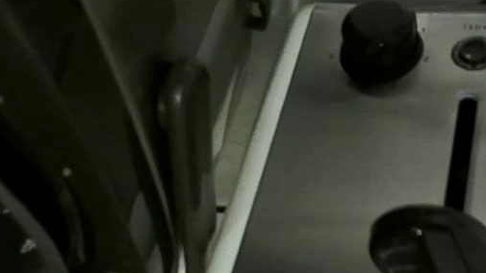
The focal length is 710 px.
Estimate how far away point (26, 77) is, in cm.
13.3
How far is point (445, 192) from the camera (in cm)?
22.3
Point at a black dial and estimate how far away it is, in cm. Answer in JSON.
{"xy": [381, 42], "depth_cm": 24.3}
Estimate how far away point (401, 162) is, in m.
0.232
